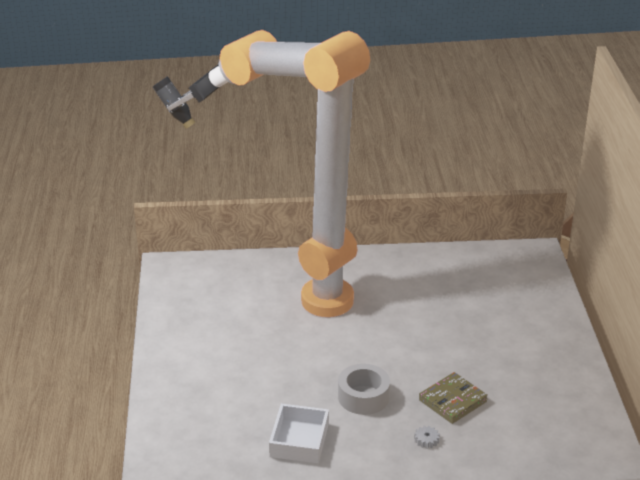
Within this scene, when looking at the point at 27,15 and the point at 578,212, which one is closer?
the point at 578,212

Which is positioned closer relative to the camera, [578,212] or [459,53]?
[578,212]

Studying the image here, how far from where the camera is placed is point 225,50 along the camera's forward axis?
2804mm

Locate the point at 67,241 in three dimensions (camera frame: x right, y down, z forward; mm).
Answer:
(-883, 5, 4312)

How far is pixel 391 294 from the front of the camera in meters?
2.979

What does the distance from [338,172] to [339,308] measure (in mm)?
363

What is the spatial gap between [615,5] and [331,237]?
10.930 feet

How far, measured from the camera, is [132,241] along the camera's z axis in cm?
431.3

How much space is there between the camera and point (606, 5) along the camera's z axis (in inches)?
222.65

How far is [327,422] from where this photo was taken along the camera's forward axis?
2580 millimetres

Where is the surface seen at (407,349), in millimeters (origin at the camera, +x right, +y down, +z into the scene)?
(199, 249, 2807)

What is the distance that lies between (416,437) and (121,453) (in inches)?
46.87

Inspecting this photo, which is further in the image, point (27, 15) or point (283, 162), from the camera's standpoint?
point (27, 15)

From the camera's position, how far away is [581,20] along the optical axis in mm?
5681

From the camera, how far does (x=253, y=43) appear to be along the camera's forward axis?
2.792 meters

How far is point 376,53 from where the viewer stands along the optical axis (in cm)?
554.7

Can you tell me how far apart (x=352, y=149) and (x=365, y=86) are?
0.539m
